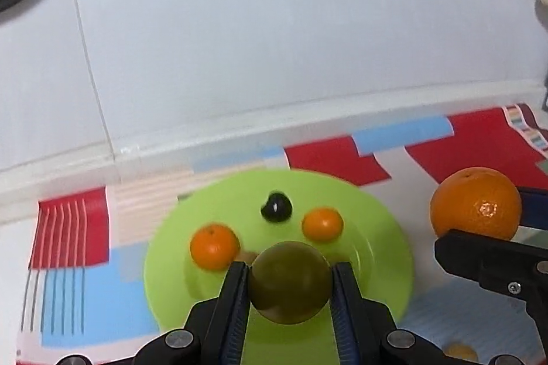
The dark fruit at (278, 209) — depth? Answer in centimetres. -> 32.1 centimetres.
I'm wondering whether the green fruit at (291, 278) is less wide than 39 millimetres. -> Yep.
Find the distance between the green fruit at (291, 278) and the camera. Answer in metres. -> 0.106 metres.
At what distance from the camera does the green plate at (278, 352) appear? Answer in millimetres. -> 224 millimetres.
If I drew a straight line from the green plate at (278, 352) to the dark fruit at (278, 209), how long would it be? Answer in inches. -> 5.2 inches.
